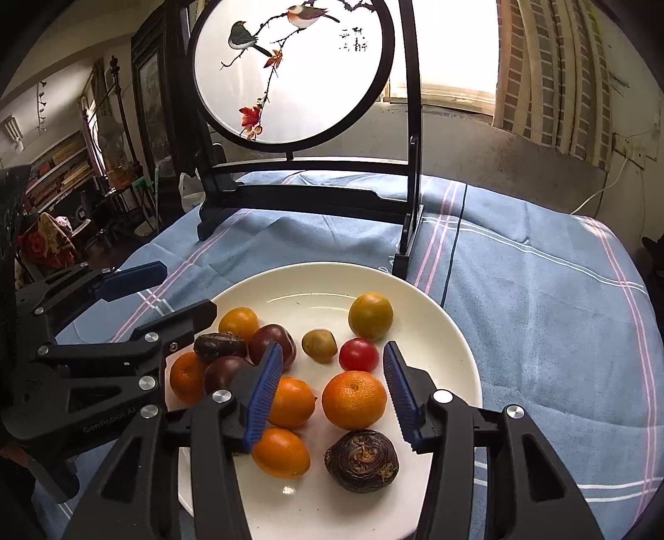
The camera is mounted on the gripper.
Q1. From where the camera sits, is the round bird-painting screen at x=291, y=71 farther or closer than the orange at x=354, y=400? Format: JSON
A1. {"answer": "farther"}

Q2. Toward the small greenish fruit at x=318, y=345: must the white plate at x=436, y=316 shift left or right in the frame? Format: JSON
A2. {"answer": "left"}

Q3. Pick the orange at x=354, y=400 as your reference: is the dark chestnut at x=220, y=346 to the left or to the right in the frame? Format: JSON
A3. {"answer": "left"}

